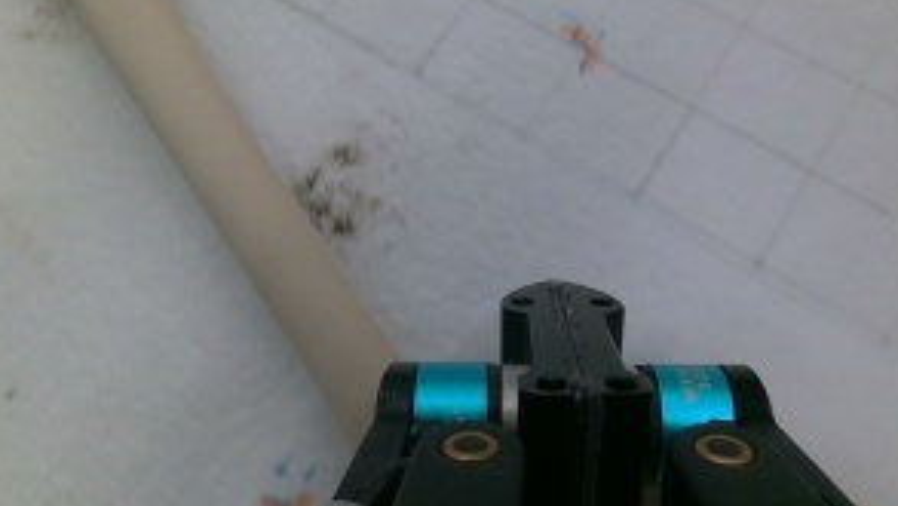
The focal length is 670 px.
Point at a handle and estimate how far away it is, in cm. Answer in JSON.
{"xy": [209, 139], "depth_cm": 12.3}
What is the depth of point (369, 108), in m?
0.13
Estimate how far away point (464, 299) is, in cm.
11.8
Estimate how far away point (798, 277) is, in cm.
11.5
